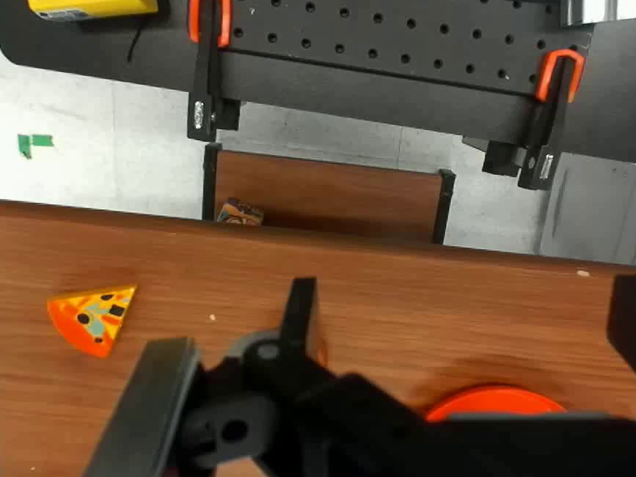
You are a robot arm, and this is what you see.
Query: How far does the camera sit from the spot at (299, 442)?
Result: roughly 9.9cm
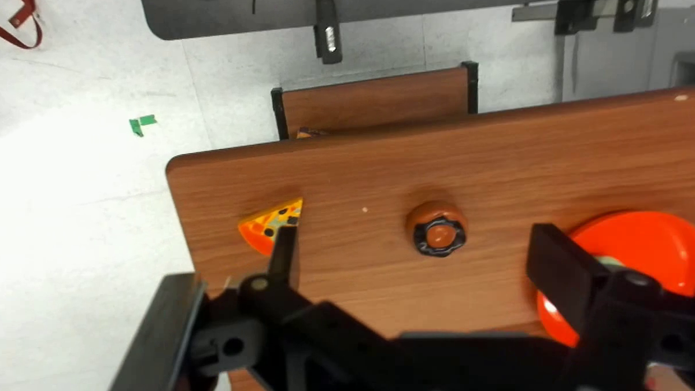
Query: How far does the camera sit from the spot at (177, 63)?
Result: roughly 104.1cm
